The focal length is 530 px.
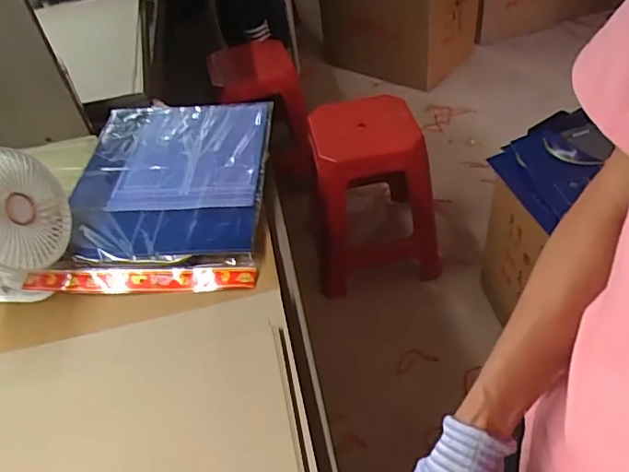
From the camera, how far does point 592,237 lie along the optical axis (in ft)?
1.19

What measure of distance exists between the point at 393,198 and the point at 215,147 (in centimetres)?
105.8

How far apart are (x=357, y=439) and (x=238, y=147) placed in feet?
2.65

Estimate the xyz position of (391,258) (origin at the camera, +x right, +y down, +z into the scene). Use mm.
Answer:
(221, 65, 1524)

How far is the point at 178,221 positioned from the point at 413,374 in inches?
33.78

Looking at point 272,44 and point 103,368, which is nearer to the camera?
point 103,368

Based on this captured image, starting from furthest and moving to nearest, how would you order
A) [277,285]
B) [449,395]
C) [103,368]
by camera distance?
1. [449,395]
2. [277,285]
3. [103,368]

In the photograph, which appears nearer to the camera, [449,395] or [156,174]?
[156,174]

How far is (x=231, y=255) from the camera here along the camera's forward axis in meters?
0.68

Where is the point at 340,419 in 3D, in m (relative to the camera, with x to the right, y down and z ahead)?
(0.064, 0.454, 1.314)

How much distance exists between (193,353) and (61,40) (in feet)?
4.65

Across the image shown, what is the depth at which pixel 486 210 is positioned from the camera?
1817 millimetres

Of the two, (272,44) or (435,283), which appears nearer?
(435,283)

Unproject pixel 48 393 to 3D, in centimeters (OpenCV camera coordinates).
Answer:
(-28.4, 16.7, 56.8)

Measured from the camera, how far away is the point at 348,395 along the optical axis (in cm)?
133.2

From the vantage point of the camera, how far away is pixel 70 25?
1572 millimetres

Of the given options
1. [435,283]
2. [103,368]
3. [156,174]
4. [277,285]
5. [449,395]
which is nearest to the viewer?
[103,368]

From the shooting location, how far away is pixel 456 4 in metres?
2.33

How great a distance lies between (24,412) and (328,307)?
1.01m

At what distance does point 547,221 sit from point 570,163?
6.97 inches

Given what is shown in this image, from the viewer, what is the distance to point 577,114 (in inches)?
47.80

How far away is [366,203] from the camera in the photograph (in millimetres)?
1801

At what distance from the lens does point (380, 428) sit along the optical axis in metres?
1.30
